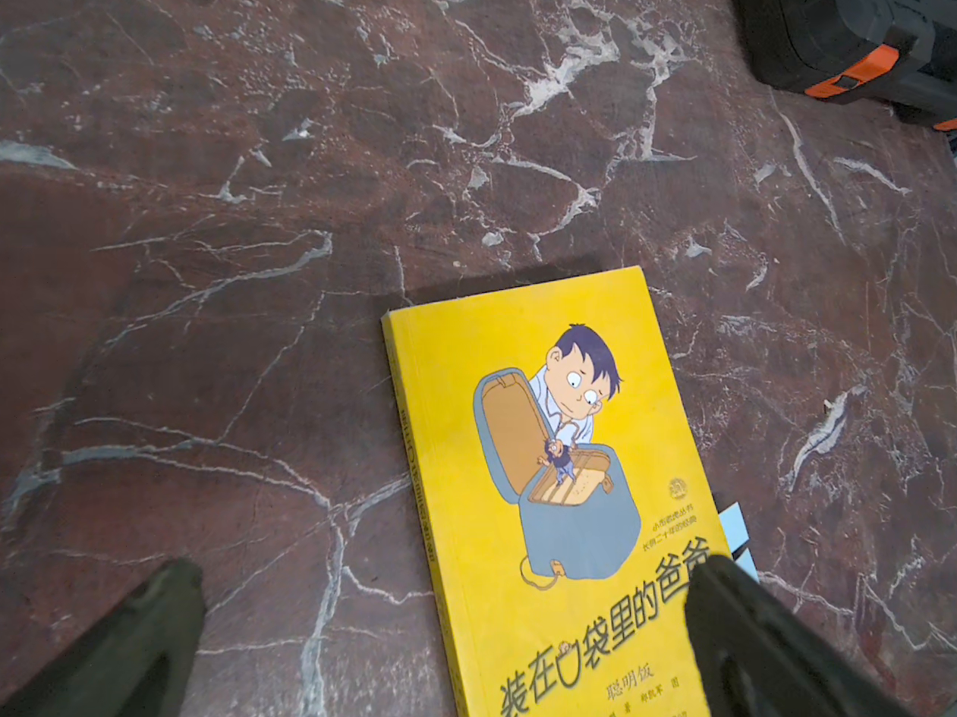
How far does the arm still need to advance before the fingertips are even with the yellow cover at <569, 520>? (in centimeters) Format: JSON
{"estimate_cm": 10.0}
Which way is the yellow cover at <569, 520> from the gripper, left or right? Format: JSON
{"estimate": "right"}
